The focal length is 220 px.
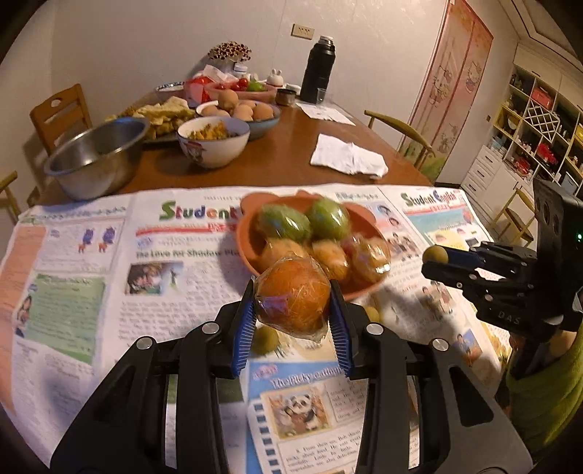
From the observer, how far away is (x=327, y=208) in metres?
0.229

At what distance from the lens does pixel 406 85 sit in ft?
3.871

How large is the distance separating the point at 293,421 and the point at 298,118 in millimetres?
653

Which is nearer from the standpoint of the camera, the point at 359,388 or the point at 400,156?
the point at 359,388

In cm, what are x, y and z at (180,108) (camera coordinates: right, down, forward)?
(-24.0, -27.2, 39.3)

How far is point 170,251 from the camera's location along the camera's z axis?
0.199 m

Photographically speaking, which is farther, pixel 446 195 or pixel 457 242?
pixel 446 195

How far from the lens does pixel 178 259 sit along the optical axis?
0.641 feet

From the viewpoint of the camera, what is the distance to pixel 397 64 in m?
1.043

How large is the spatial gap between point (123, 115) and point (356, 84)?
1272 millimetres

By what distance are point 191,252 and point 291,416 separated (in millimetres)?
170

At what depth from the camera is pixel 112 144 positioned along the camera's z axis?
28.0cm

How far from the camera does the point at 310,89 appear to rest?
28.95 inches

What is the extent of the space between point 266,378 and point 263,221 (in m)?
0.139

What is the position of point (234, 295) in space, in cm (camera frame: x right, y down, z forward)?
(-4.9, 5.3, 18.4)

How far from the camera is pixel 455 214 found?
37.2cm
